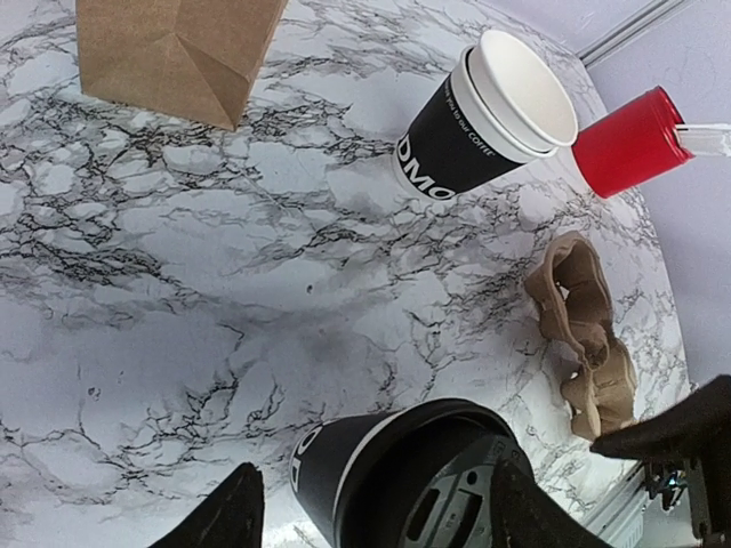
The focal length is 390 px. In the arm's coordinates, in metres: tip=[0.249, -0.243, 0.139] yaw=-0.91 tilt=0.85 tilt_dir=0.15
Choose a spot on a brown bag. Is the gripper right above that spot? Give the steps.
Brown bag: pixel (178, 57)
Spot straight below the gripper: (344, 469)
Offset right in the picture ≈ -0.082 m
Offset up in the picture ≈ 0.199 m
Picture right, in the arm's axes = (cos(yaw), sin(yaw)) = (cos(-0.91), sin(-0.91)) = (0.614, -0.790)
Picture up, in the arm's axes = (-sin(yaw), cos(yaw)) = (0.790, 0.614)
Move = offset right · picture right + offset up · picture up = -0.082 · (0.614, -0.790) + 0.199 · (0.790, 0.614) = (0.107, 0.187) m
New position = tip + move = (0.249, -0.243) + (0.107, 0.187) = (0.356, -0.056) m
Distance to move = √(0.107² + 0.187²) = 0.215 m
Lined up (within 0.02 m)? 0.215 ≥ 0.02, so no
